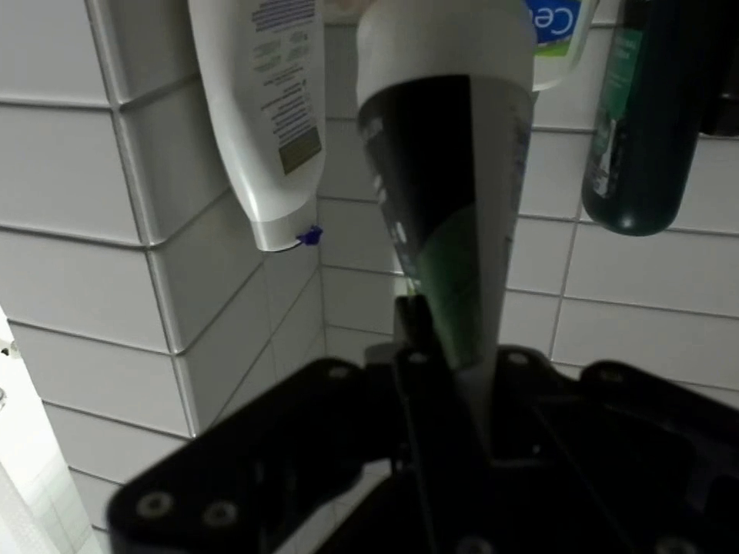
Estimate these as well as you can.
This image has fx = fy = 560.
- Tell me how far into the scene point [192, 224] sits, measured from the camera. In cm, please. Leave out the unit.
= 32.8
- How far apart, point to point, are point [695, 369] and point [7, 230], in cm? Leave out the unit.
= 56.2
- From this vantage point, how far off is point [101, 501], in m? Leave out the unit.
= 0.452
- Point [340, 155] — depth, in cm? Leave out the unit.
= 50.9
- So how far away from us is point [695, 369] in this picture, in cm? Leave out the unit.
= 53.2
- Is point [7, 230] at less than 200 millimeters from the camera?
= no
